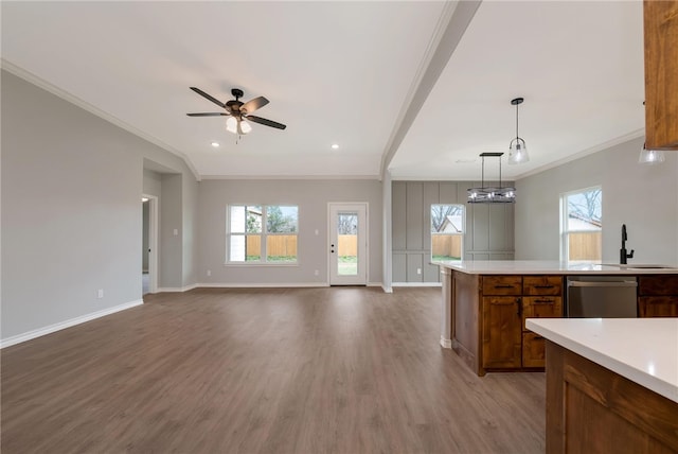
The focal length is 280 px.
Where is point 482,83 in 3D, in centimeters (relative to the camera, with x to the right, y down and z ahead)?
(131, -131, 258)

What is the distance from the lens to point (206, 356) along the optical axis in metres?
2.79

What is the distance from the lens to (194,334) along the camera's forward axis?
3.42 m

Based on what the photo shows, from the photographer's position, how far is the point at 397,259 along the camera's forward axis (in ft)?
22.9

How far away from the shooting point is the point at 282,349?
298 centimetres

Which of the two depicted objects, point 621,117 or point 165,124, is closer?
point 621,117

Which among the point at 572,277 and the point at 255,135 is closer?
the point at 572,277

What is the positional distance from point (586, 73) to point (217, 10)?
313 cm

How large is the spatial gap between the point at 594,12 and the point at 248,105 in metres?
2.99

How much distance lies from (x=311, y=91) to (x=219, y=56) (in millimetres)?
1066

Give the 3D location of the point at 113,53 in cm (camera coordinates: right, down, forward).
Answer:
(-220, -170, 276)

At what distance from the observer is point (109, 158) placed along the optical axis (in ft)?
14.1

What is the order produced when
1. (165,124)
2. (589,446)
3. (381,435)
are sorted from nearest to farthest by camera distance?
(589,446), (381,435), (165,124)

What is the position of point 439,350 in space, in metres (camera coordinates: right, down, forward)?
(1.05, 1.30, 2.97)

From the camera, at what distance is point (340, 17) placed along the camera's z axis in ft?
7.40

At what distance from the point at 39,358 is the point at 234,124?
120 inches

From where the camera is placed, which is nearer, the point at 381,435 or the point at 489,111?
the point at 381,435

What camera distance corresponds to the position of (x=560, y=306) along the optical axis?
248 cm

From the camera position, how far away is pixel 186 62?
2.84 m

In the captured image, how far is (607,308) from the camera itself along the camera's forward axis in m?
2.47

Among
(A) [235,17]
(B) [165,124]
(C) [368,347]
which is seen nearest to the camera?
(A) [235,17]

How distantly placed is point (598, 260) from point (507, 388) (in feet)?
13.6

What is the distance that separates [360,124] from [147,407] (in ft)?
13.6
